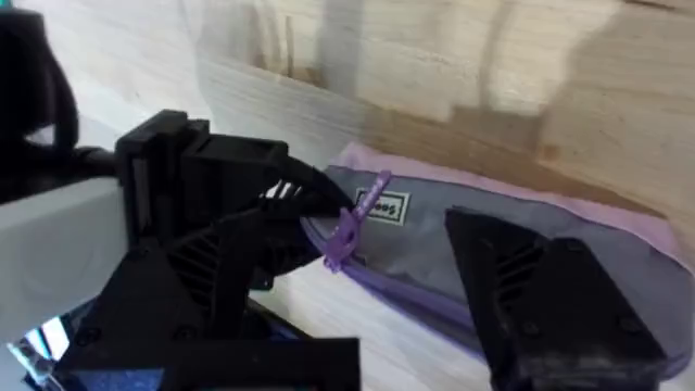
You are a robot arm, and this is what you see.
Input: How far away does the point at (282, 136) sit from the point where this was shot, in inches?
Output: Estimated at 13.8 in.
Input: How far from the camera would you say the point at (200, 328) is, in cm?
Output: Its depth is about 11.8 cm.
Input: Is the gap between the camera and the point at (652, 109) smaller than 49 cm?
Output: Yep.
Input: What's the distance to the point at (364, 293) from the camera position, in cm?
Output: It's about 37.6 cm away.
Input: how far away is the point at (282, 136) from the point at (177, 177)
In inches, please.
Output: My estimate is 5.8 in.
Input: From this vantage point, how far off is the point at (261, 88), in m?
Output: Its depth is about 0.341 m.
